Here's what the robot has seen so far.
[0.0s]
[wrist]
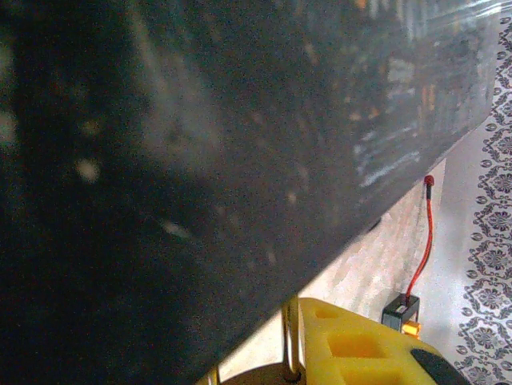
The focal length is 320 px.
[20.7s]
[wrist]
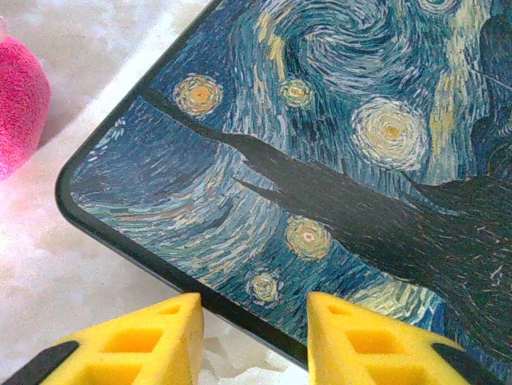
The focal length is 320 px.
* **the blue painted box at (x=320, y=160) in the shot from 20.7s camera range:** 10.8 centimeters
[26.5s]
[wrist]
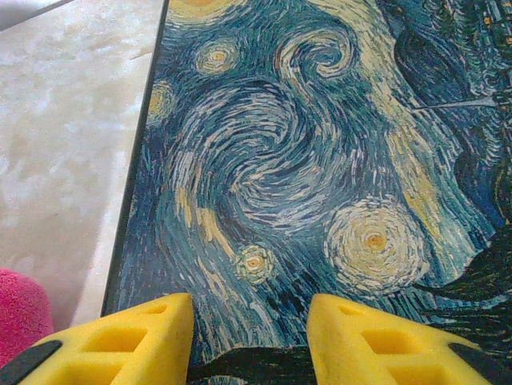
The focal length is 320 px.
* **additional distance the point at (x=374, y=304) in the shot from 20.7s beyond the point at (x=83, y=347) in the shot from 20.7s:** 3.3 centimeters
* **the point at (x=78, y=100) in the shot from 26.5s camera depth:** 26.0 centimeters
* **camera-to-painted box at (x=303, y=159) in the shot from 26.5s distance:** 11.0 centimeters
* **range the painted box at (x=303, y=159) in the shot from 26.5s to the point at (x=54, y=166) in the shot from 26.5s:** 21.0 centimeters
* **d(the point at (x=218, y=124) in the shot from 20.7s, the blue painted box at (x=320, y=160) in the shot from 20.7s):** 3.7 centimeters
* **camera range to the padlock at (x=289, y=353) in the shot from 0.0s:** 7.6 centimeters
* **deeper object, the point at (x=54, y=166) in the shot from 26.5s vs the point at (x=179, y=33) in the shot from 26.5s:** The point at (x=54, y=166) in the shot from 26.5s
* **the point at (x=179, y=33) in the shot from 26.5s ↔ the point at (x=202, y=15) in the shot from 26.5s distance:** 1.5 centimeters
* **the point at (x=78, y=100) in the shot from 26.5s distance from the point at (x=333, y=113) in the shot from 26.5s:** 23.2 centimeters
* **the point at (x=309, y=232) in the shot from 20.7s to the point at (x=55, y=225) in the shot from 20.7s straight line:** 14.8 centimeters
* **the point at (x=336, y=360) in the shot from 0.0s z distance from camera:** 5.8 centimeters
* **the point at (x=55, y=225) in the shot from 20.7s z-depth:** 17.4 centimeters
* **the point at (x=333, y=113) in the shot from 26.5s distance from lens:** 11.5 centimeters
